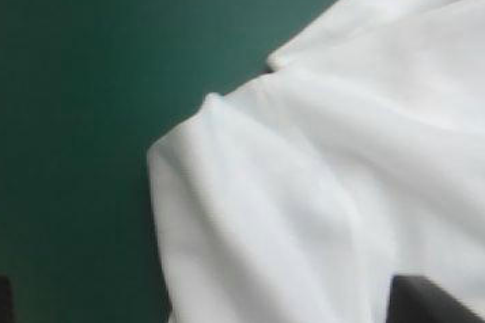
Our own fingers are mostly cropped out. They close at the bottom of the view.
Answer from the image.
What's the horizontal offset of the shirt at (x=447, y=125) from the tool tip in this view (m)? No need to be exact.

right by 0.10 metres

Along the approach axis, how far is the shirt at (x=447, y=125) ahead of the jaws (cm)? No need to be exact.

about 16 centimetres

